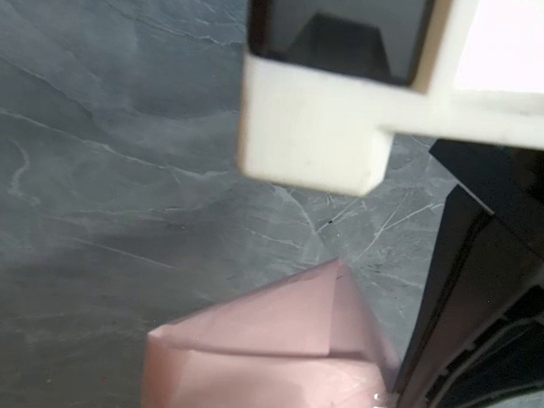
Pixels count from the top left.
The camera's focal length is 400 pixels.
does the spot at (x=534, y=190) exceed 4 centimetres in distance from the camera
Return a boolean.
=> true
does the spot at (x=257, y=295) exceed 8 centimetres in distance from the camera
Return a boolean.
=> true
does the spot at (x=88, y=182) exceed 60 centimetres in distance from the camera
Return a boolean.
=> false
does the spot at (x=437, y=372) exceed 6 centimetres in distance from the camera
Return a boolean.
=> true
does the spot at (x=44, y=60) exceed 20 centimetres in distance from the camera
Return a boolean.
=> true
